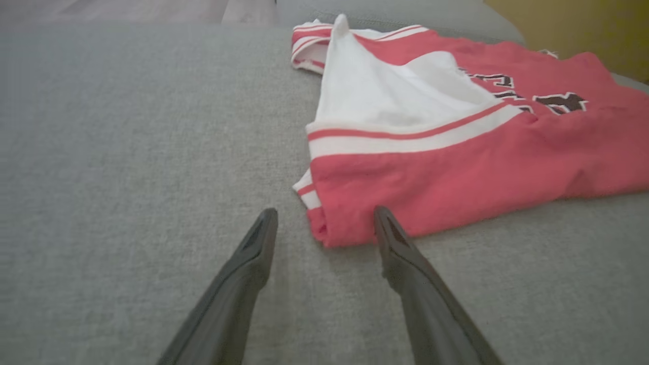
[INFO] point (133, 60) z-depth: 18 centimetres
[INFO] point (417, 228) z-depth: 12 centimetres
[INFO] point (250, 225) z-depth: 11 centimetres
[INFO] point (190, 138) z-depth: 13 centimetres
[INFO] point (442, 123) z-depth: 14 centimetres
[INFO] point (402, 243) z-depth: 8 centimetres
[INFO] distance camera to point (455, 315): 6 centimetres
